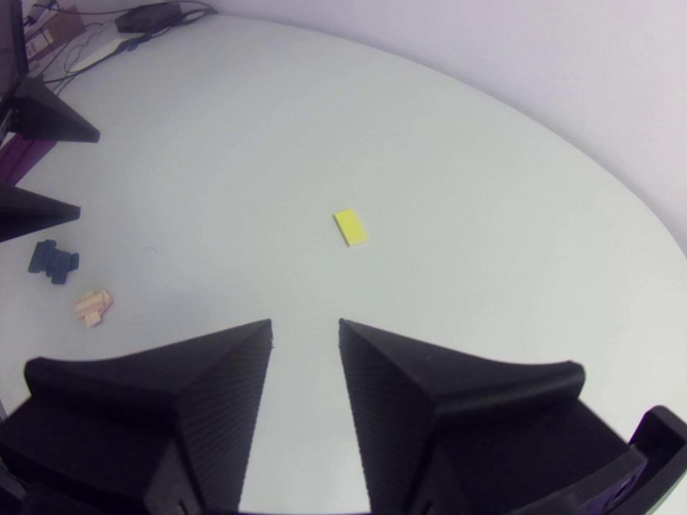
- Work out whether point [332, 11] or point [549, 111] is the more distant one.
= point [332, 11]
- Determine whether point [426, 374] or point [328, 177] is closer to the camera.
= point [426, 374]
- How long would a straight line from point [328, 177] to point [530, 290] be? Report lengths in inches. Digits only.
= 10.8
- Estimate depth: point [530, 290]. Report lengths in inches. Digits only.
= 12.9
- What distance separates point [426, 374] from point [332, 11]? Report lengths in inches. Digits only.
= 29.0
- Which is farther away in this picture, point [406, 204] or point [435, 54]?
= point [435, 54]
- What is the Euclidean distance between point [435, 54] and point [406, 204]? Report lengths in inches. Digits only.
= 14.8
